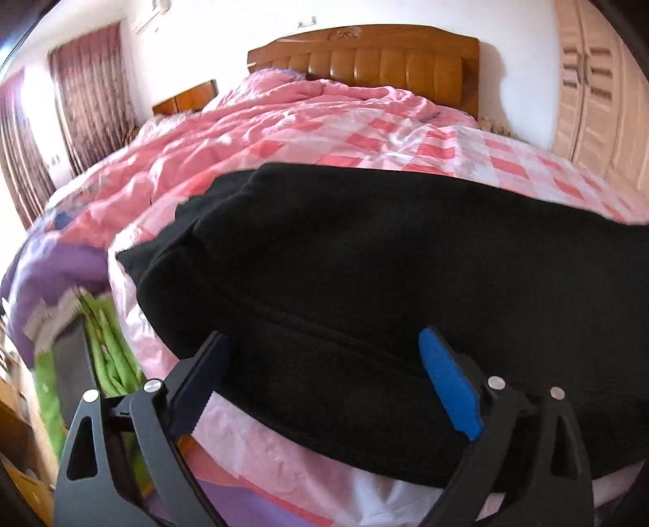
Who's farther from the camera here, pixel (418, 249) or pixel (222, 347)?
pixel (418, 249)
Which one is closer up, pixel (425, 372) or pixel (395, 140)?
pixel (425, 372)
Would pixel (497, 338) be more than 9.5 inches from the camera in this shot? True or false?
false
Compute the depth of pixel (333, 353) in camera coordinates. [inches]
approximately 4.4 inches
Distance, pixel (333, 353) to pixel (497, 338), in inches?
approximately 3.6 inches
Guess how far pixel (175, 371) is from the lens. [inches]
approximately 2.9 inches
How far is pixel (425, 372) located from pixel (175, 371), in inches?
approximately 4.3 inches
